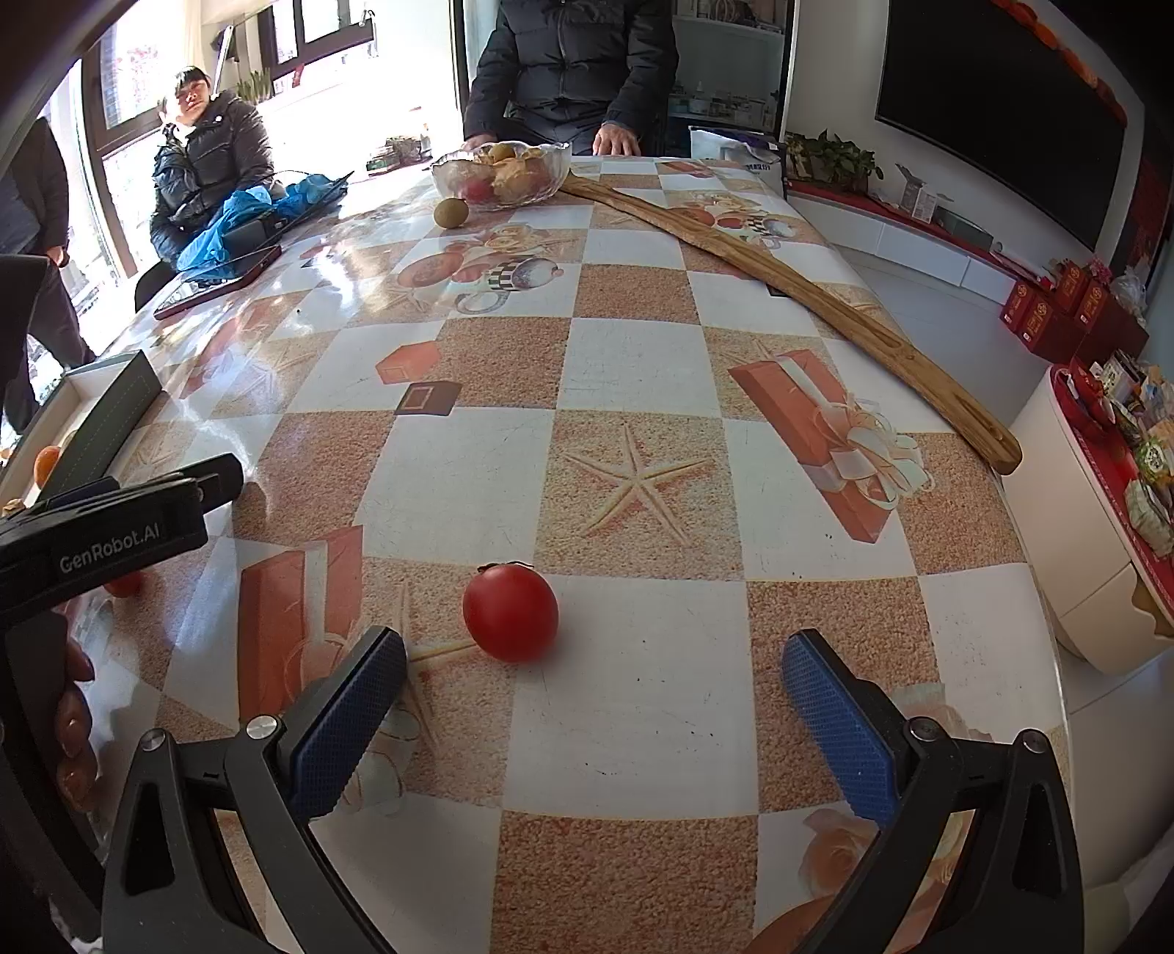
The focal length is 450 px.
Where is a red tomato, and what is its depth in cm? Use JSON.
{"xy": [511, 607], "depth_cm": 10.0}
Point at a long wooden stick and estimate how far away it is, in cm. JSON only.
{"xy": [862, 329], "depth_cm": 18.4}
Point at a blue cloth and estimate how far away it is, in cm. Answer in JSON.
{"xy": [312, 194], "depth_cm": 36.0}
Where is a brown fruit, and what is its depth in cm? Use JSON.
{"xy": [450, 213], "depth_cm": 28.1}
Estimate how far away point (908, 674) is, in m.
0.102
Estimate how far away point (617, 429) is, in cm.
15.8
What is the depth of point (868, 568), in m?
0.124
